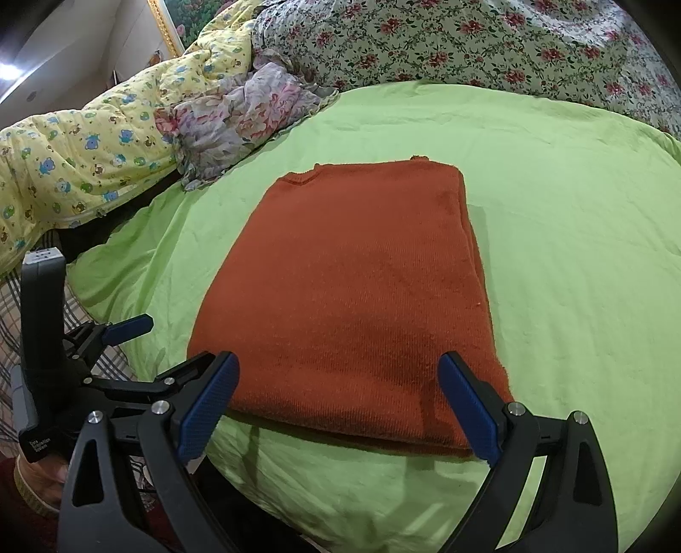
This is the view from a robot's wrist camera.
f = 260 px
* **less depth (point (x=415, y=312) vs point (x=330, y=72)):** point (x=415, y=312)
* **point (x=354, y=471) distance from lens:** 0.13 meters
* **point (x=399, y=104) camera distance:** 0.43 meters
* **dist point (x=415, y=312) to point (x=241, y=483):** 0.17 meters
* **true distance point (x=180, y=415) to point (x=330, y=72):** 0.71 meters
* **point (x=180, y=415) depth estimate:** 0.06 meters
